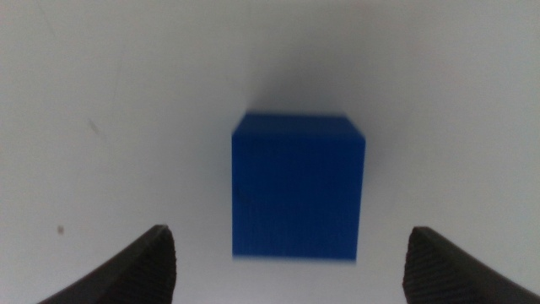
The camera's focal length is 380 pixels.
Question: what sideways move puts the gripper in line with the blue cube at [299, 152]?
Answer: 0.5 cm to the right

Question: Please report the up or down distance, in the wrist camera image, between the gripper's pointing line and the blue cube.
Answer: 2.4 cm up

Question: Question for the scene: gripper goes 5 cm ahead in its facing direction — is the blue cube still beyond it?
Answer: no

